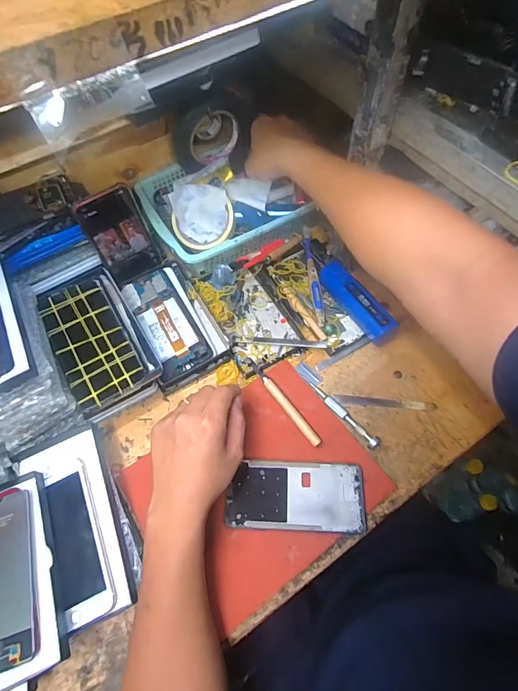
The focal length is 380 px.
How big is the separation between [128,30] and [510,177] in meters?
0.34

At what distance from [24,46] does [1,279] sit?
0.33m

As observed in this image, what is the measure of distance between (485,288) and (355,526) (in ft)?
0.90

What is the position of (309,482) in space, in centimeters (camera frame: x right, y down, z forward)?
(5.7, 15.5, 43.2)

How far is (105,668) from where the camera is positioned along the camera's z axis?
36.0 centimetres

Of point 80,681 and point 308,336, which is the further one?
point 308,336

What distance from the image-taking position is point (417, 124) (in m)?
0.39

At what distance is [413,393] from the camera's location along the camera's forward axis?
19.23 inches

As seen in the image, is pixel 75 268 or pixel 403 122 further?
pixel 75 268

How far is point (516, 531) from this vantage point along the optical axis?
818mm

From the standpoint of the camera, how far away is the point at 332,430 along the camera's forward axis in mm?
463

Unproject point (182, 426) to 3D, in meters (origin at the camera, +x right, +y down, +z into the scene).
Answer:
(-0.075, 0.079, 0.373)

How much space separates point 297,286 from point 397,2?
32.1cm

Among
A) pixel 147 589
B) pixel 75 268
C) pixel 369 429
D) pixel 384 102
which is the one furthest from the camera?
pixel 75 268

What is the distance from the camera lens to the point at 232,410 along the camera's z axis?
41.2 centimetres

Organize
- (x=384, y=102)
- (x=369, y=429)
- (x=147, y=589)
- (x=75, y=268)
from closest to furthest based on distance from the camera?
(x=147, y=589)
(x=384, y=102)
(x=369, y=429)
(x=75, y=268)

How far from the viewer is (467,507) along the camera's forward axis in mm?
850

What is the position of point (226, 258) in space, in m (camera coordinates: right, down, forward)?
(-0.048, -0.129, 0.567)

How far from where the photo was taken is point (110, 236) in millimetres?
514

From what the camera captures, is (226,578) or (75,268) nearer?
(226,578)

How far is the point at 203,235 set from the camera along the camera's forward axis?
1.904ft

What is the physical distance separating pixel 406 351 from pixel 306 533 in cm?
26.9

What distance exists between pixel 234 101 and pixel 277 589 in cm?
62.4
